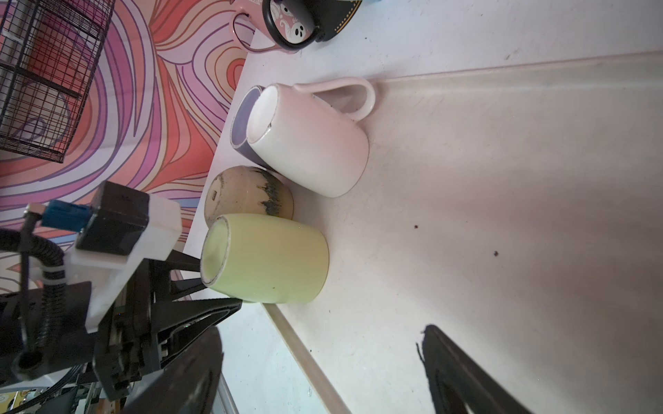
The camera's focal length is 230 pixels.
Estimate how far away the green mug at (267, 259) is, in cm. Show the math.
Actual span ≈ 12.0 cm
Edges: (202, 250), (328, 268)
Apparent span = √((328 − 202)² + (268 − 250)²) = 127 px
Depth = focal length × actual span / apparent span = 230 × 12.0 / 127 = 21.7 cm
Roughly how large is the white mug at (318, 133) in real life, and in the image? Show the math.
Actual span ≈ 11.5 cm
Edges: (247, 125), (367, 140)
Apparent span = √((367 − 247)² + (140 − 125)²) = 121 px
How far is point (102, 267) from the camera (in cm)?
14.2
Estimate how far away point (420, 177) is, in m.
0.189
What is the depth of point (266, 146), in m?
0.192
